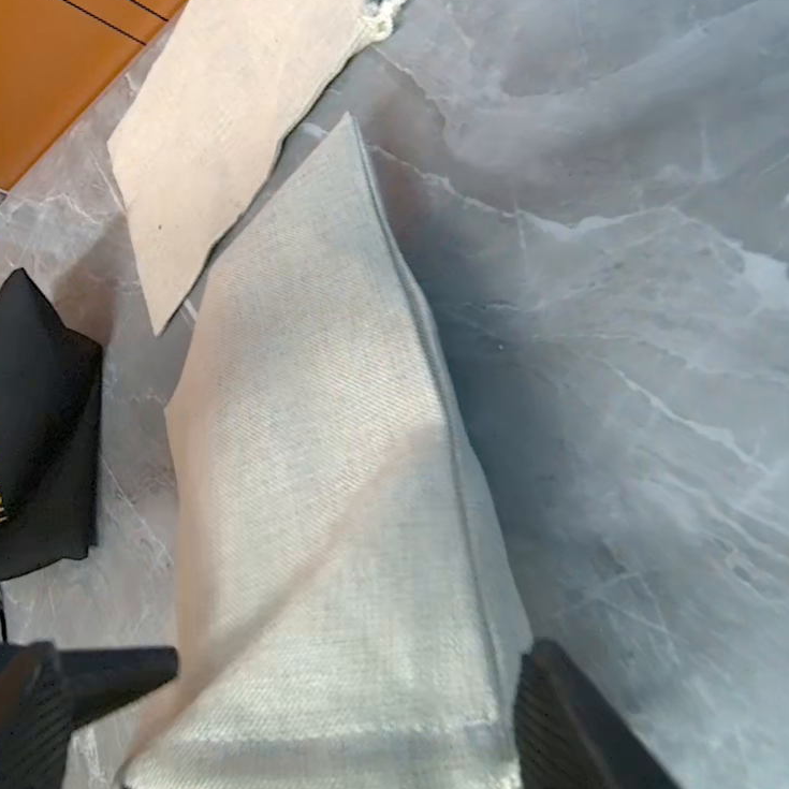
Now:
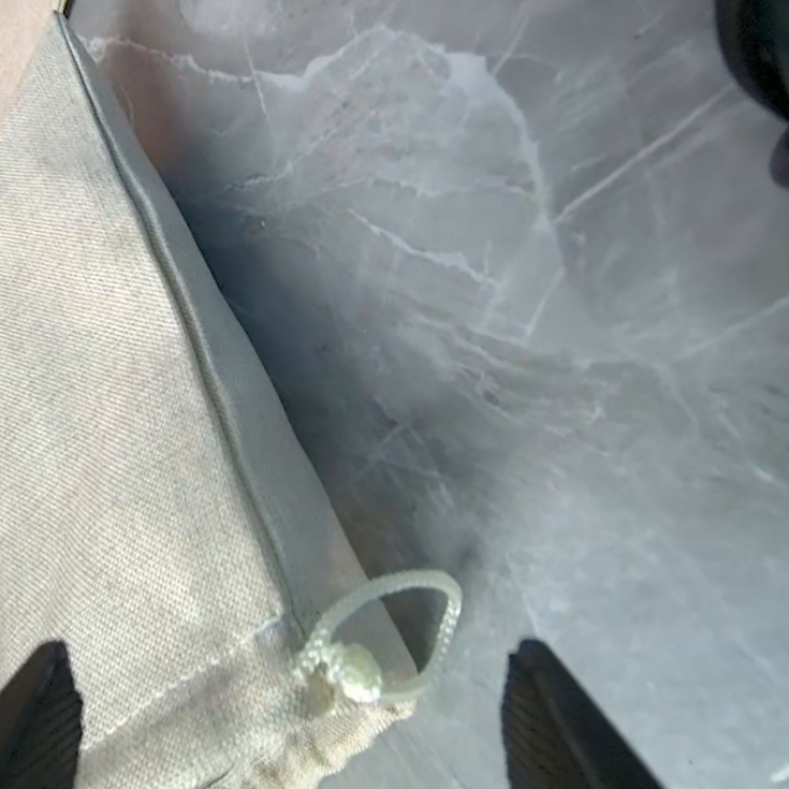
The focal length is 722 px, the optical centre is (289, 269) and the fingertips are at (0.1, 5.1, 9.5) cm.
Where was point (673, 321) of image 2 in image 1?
out of view
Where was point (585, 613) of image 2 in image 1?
out of view
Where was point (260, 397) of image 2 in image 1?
[487, 505]
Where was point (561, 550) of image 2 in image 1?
out of view
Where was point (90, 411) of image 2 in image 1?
[338, 471]
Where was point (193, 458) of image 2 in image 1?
[436, 538]
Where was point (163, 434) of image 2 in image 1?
[411, 502]
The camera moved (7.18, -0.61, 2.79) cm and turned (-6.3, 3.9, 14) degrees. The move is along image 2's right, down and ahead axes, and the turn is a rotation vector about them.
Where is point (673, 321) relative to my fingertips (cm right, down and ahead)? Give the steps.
Same point in image 1: out of view, so can't triangulate
Estimated depth ~ 15.3 cm
Right of the camera = (x - centre x) * depth / focal length = (673 - 289) * 15.3 / 722 = 8.1 cm
Down from the camera = (y - centre y) * depth / focal length = (321 - 269) * 15.3 / 722 = 1.1 cm
Offset = (right, down, depth) - fingertips = (8.1, 1.1, 15.3) - (0.1, 5.1, 9.5) = (8.0, -4.0, 5.8) cm
Would closing now pinch that exact spot? no
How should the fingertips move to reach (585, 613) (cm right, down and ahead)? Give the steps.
Same point in image 1: out of view, so can't triangulate
Estimated depth ~ 16.6 cm
Right of the camera ~ 6.8 cm
Down from the camera ~ 7.4 cm
Offset = (right, down, depth) - fingertips = (6.8, 7.4, 16.6) - (0.1, 5.1, 9.5) = (6.7, 2.3, 7.1) cm
Would closing now pinch that exact spot? no
